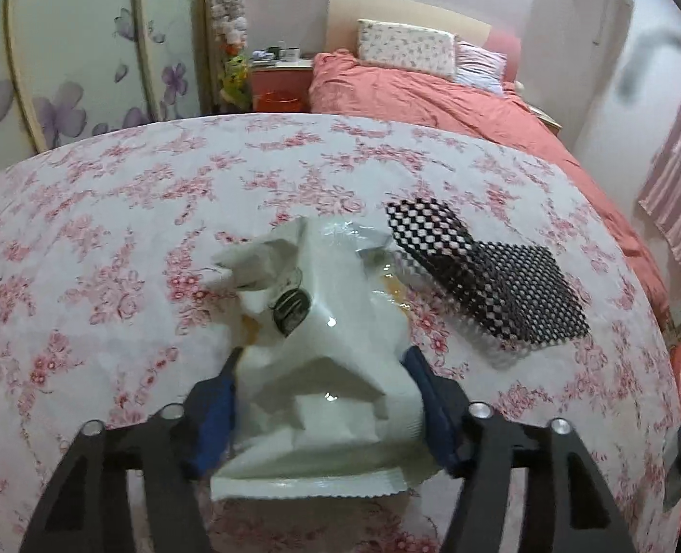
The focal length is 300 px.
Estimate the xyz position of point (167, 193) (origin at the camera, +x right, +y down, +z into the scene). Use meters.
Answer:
(-0.130, -0.064, 0.191)

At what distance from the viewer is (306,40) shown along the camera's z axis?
154.6cm

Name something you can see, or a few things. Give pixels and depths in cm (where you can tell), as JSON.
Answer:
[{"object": "black net mat", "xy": [488, 281]}, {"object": "flowery table", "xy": [88, 237], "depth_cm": 15.7}, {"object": "white bag", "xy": [325, 353], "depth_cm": 8.5}]

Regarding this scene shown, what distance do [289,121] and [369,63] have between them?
167.2 cm

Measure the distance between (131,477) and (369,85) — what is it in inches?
60.27

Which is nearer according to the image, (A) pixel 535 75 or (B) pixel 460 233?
(B) pixel 460 233

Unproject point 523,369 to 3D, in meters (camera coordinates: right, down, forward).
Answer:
(0.100, 0.050, 0.134)

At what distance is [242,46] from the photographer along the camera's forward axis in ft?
4.720

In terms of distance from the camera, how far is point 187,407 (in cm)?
7.3

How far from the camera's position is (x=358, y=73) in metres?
1.325

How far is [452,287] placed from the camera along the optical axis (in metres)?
0.154

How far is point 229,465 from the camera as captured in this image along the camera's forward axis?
7.0 cm

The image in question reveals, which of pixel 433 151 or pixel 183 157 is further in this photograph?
pixel 433 151

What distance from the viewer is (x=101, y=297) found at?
131 millimetres

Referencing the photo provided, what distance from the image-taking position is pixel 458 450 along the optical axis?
0.063 metres

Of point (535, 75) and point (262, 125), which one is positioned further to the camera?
point (535, 75)

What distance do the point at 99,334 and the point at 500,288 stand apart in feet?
0.742

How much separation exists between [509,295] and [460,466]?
4.79 inches
